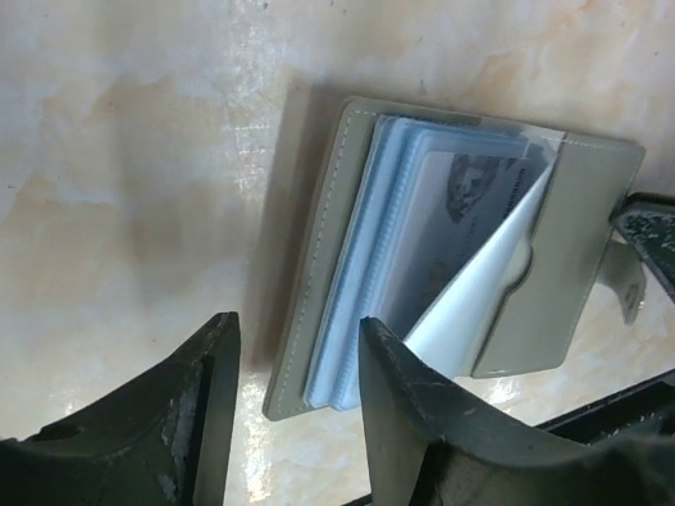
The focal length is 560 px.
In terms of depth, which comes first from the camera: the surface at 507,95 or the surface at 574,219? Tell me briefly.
That would be the surface at 507,95.
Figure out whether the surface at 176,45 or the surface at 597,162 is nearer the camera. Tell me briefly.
Looks like the surface at 176,45.
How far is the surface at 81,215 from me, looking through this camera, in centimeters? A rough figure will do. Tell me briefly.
13 cm or so.
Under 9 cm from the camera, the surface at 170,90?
Nope.
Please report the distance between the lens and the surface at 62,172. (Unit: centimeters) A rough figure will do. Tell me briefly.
Maybe 13 cm.
